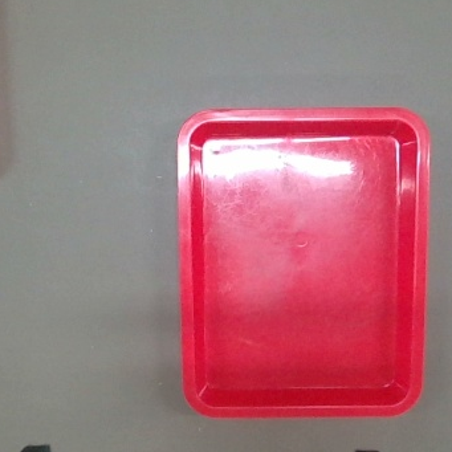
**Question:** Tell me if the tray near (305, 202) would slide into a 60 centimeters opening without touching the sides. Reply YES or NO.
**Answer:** YES

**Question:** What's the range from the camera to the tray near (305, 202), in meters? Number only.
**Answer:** 0.566

